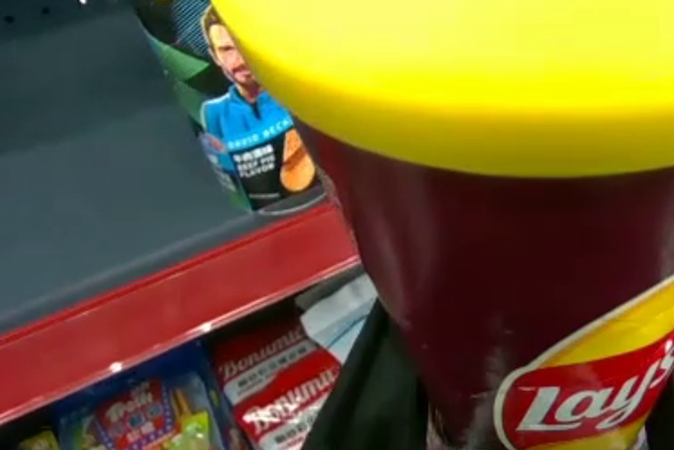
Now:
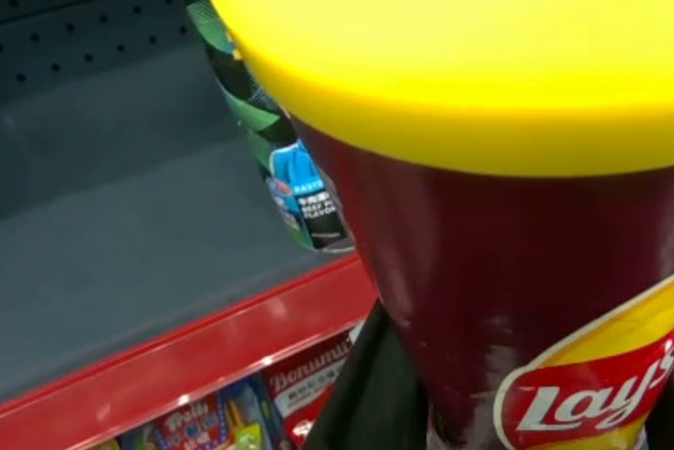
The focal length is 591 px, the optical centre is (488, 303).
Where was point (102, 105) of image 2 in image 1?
[25, 68]
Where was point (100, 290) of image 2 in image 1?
[20, 254]
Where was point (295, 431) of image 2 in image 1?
[245, 418]
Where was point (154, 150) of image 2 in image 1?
[83, 114]
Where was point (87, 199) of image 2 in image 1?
[7, 163]
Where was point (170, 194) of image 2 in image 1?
[100, 157]
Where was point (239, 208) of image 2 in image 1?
[174, 171]
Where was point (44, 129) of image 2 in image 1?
out of view
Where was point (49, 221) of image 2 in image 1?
out of view
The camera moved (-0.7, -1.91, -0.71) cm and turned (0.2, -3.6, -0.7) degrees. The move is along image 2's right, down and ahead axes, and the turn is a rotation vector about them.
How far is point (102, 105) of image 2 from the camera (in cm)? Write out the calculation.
Match in image 1: (25, 68)
Lens distortion: small
Without the rotation = (25, 68) rotated by (-0.2, 3.6, 0.7) degrees = (85, 76)
Disparity in y = 76 − 105 = -29 px
Pixels from centre = 76 − 303 = -227 px
Depth = (focal length × move down − pixels from centre × move ahead) ÷ disparity = (591 × (-1.91) − (-227) × (-0.71)) ÷ (-29) = (-1128.81 − 161.17) ÷ (-29) = -1289.98 ÷ (-29) = 44.5 cm
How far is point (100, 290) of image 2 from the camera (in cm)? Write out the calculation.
Match in image 1: (20, 254)
Lens distortion: small
Without the rotation = (20, 254) rotated by (-0.2, 3.6, 0.7) degrees = (78, 253)
Disparity in y = 253 − 290 = -37 px
Pixels from centre = 253 − 303 = -50 px
Depth = (focal length × move down − pixels from centre × move ahead) ÷ disparity = (591 × (-1.91) − (-50) × (-0.71)) ÷ (-37) = (-1128.81 − 35.5) ÷ (-37) = -1164.31 ÷ (-37) = 31.5 cm
